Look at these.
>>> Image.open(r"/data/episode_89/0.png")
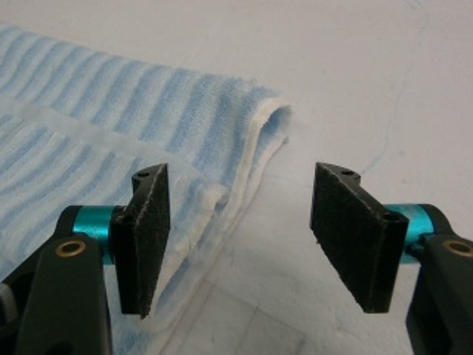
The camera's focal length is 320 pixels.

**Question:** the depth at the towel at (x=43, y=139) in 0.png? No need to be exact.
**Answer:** 187 millimeters.

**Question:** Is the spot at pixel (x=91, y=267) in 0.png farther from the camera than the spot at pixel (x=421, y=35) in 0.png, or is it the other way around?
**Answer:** The spot at pixel (x=421, y=35) in 0.png.

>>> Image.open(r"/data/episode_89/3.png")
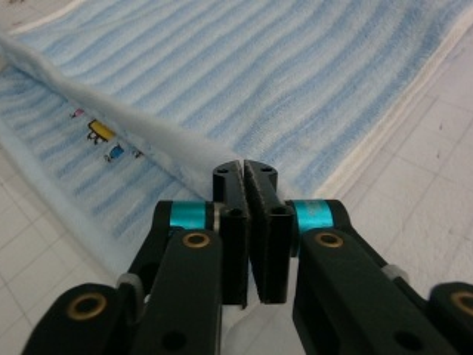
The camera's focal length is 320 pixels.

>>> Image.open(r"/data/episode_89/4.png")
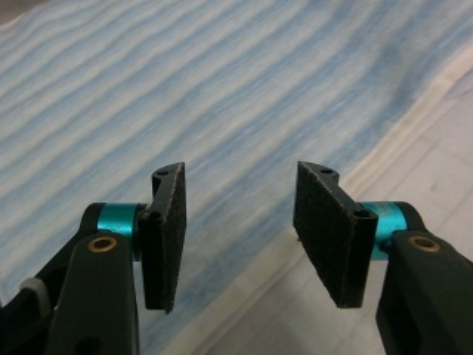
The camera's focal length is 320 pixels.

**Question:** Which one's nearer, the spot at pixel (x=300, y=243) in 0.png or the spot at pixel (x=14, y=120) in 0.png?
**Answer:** The spot at pixel (x=300, y=243) in 0.png.

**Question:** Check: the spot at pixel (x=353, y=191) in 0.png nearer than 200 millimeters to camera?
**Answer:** Yep.

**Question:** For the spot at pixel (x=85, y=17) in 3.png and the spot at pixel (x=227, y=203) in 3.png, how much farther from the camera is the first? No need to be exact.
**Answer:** 190 millimeters.

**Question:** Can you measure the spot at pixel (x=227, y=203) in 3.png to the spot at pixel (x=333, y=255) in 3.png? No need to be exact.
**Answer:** 30 millimeters.

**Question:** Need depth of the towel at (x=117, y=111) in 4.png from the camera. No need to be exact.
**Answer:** 169 millimeters.

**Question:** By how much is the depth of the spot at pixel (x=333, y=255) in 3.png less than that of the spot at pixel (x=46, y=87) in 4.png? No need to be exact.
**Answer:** 119 millimeters.

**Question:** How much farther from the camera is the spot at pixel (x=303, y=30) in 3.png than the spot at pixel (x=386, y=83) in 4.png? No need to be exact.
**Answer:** 72 millimeters.

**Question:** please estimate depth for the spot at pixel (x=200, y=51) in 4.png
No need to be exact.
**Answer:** 187 millimeters.

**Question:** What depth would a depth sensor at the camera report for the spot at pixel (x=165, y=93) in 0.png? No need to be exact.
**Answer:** 185 millimeters.

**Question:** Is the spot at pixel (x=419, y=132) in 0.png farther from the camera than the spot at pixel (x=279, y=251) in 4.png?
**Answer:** Yep.

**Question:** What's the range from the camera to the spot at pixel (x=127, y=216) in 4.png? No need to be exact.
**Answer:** 76 millimeters.

